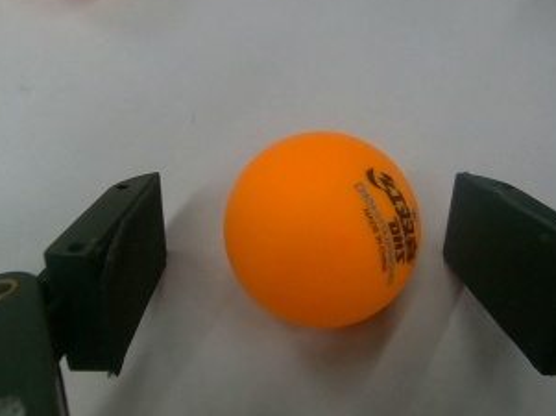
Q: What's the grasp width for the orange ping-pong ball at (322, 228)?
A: about 0.036 m
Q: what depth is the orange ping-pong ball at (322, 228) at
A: about 0.067 m
